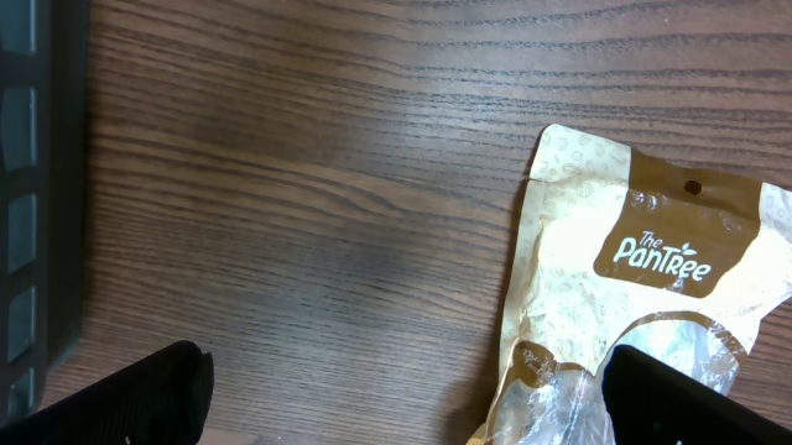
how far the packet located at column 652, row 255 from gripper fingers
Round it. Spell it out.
Sixteen centimetres.
